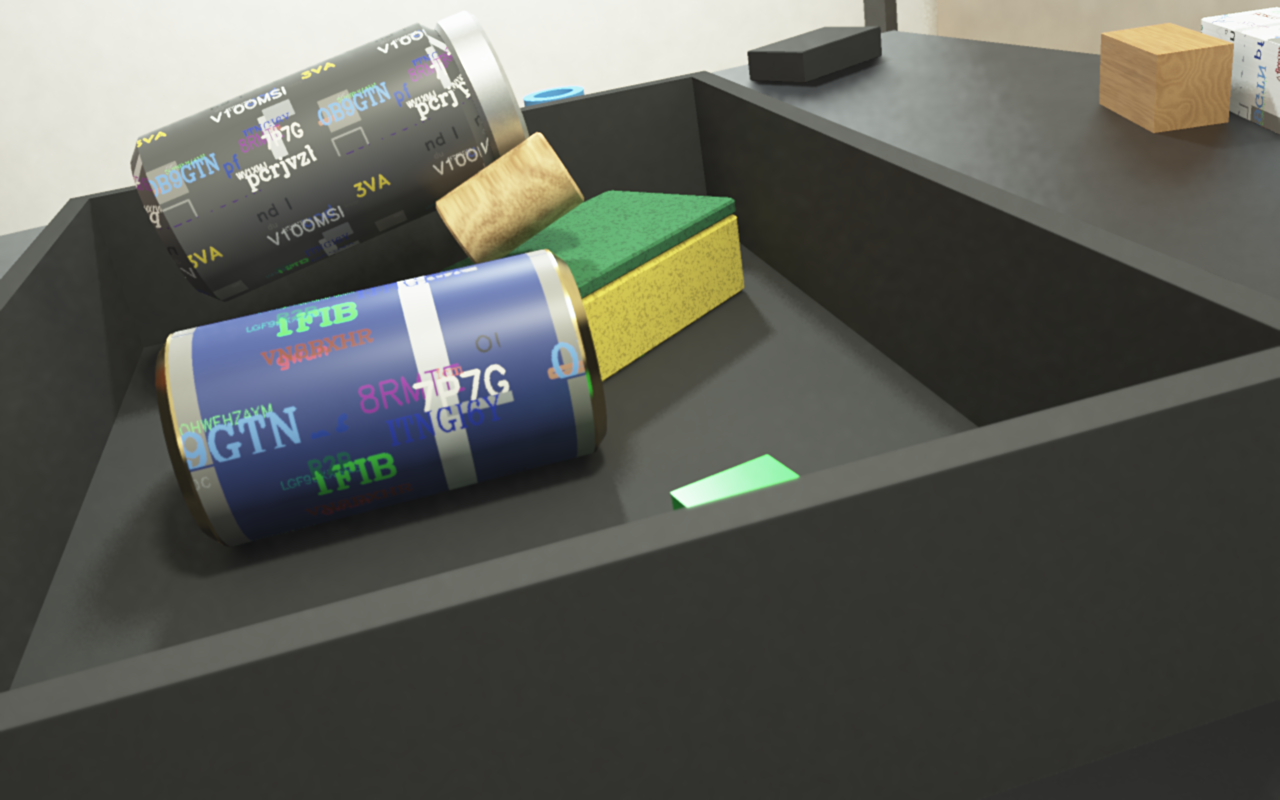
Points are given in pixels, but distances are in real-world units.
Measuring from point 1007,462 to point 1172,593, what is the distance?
0.051 meters

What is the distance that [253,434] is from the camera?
311mm

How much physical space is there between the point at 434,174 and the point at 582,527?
0.158 meters

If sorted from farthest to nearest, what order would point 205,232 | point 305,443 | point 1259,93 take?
1. point 1259,93
2. point 205,232
3. point 305,443

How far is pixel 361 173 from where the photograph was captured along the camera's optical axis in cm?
40.1

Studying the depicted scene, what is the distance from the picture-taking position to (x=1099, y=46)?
87.8 cm

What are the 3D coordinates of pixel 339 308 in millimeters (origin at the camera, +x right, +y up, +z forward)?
(-87, 27, 329)

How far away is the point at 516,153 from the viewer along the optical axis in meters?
0.408

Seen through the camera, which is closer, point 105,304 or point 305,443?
point 305,443

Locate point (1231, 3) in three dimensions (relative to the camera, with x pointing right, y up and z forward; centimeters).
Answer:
(39.7, 26.6, 75.8)

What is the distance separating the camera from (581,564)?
0.582ft

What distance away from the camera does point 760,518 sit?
182mm

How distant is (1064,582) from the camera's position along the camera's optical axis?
0.203 meters

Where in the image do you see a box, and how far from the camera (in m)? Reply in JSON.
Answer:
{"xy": [814, 54], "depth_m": 0.869}

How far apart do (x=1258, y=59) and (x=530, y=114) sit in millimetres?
376

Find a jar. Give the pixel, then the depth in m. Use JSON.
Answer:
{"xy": [326, 155], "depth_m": 0.396}

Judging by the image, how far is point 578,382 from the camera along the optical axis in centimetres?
32.8

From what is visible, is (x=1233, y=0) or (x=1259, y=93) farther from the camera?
(x=1233, y=0)

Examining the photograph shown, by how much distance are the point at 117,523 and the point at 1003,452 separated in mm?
298
